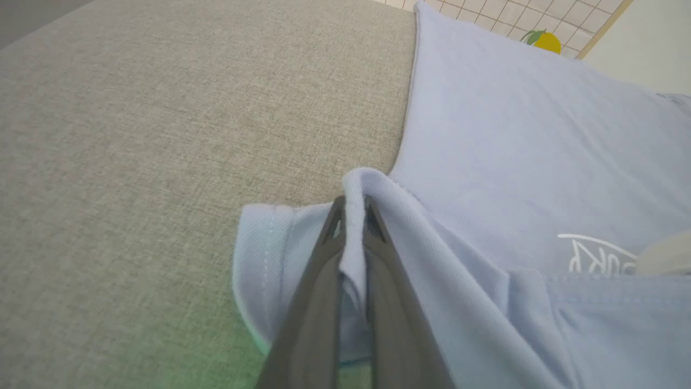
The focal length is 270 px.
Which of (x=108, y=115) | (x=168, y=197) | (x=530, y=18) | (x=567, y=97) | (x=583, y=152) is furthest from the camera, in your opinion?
(x=530, y=18)

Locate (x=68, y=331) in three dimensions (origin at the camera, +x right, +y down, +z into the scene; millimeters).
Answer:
(-94, 51, 82)

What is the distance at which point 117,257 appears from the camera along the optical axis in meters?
0.096

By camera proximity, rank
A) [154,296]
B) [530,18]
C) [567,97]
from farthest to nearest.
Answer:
[530,18] → [567,97] → [154,296]

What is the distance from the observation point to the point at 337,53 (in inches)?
7.71

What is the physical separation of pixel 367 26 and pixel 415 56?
0.193 feet

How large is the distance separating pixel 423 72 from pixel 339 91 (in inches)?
2.78

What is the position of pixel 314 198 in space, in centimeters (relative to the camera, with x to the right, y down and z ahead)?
(-1.4, 0.7, 12.2)

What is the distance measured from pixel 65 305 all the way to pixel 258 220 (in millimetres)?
73

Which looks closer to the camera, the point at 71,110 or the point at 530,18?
the point at 71,110

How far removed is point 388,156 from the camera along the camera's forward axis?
0.469ft

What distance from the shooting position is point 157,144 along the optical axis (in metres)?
0.126

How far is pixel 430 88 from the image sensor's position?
0.181 metres

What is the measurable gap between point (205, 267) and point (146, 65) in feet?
0.460

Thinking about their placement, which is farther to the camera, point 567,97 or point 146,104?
point 567,97

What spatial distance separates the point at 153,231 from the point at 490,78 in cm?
23.6

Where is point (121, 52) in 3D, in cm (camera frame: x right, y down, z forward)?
(-14.6, -8.6, 16.4)

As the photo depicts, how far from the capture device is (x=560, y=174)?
15.1 centimetres

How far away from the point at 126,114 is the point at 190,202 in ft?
0.228

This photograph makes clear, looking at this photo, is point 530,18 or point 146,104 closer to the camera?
point 146,104

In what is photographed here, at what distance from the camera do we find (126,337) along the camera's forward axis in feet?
0.276

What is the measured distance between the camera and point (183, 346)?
0.086m

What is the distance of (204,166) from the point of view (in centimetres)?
12.3
